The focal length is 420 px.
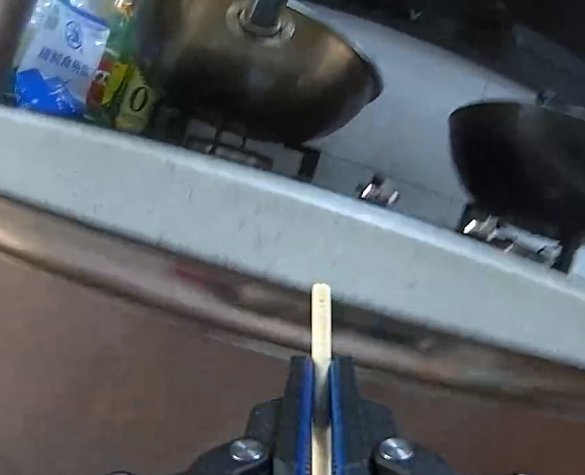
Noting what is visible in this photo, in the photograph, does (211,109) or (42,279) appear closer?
(42,279)

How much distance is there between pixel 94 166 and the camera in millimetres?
191

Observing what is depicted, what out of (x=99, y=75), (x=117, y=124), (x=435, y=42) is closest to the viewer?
(x=99, y=75)

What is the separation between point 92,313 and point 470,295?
0.20m

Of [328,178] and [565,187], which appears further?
[328,178]

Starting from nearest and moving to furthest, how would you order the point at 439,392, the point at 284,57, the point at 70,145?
the point at 70,145 < the point at 439,392 < the point at 284,57

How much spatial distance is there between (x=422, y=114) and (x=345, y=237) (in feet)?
2.16

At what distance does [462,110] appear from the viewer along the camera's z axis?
1.527 ft

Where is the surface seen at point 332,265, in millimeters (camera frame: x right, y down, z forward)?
(19, 13, 197)

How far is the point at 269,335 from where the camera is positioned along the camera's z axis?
207mm

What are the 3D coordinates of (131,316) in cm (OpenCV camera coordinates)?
(-8.6, 4.1, 20.7)

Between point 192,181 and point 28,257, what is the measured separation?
4.35 inches

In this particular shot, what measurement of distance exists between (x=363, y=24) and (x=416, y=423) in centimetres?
75.2

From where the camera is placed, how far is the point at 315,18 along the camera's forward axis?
34.3 centimetres

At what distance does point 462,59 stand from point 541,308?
0.71 meters

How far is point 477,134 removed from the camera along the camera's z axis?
0.45 meters

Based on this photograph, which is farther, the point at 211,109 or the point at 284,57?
the point at 211,109

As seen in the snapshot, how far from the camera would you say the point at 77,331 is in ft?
0.68

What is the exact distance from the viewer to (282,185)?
198mm

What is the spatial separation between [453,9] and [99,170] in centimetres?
73.6

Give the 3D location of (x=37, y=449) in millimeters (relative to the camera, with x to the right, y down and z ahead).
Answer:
(-179, 141, 219)

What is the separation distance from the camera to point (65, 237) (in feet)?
0.66

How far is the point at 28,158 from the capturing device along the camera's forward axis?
0.19m
